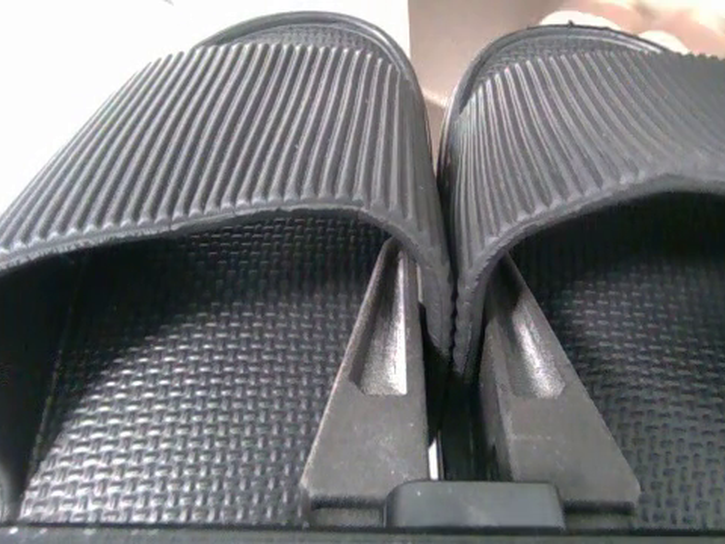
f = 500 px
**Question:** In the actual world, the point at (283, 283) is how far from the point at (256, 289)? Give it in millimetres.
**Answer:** 9 millimetres

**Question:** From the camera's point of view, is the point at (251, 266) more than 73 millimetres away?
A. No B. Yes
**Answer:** B

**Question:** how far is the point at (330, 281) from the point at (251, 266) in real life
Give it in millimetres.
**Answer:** 29 millimetres

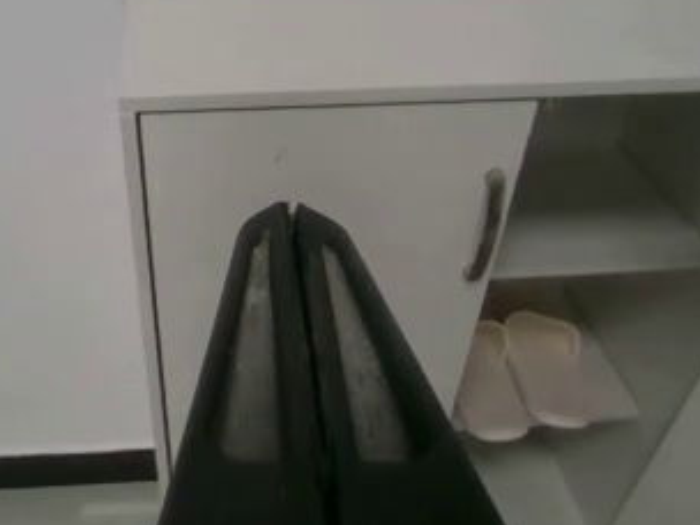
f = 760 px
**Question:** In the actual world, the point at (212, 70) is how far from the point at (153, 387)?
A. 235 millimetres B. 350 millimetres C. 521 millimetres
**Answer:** A

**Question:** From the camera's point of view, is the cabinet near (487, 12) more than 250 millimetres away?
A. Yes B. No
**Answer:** A

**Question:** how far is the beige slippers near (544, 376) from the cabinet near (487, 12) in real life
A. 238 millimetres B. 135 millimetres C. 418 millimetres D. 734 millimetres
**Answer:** C

